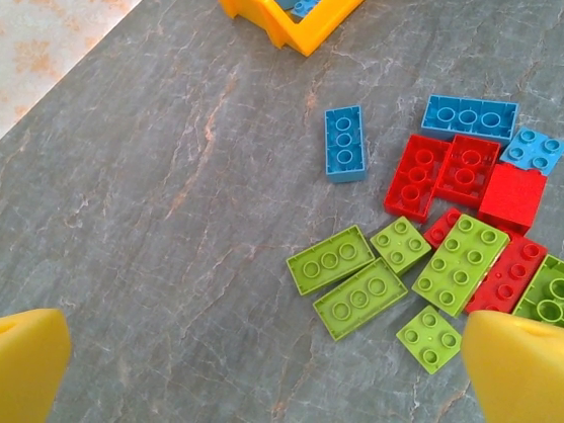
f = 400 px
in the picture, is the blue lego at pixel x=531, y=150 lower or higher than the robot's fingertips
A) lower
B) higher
B
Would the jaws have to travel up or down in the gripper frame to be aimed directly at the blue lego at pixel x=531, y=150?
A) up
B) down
B
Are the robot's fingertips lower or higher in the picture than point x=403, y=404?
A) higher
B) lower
A
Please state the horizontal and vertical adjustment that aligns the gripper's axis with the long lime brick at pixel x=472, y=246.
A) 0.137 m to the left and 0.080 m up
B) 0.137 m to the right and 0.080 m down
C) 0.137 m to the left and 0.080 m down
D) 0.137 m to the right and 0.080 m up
B
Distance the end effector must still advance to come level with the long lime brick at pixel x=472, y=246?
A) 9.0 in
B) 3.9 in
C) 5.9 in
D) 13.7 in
C
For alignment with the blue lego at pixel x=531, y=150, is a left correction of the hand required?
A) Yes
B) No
B
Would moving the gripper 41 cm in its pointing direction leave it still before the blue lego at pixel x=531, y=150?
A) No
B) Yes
A
